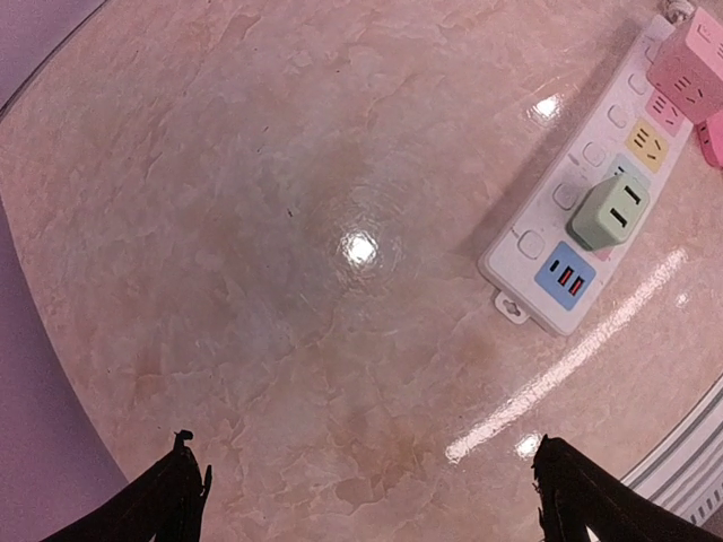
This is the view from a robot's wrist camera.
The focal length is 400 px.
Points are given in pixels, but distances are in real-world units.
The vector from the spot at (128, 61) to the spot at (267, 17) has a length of 15 centimeters.
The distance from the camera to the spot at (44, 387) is 30 centimeters.
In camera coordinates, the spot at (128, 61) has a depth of 32 centimeters.
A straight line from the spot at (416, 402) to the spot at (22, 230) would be 43 centimeters long.
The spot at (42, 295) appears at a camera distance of 31 centimeters.
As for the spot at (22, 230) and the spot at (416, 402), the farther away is the spot at (22, 230).
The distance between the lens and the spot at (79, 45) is 33 centimeters.
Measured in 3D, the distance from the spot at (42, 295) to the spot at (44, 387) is 9 centimeters.
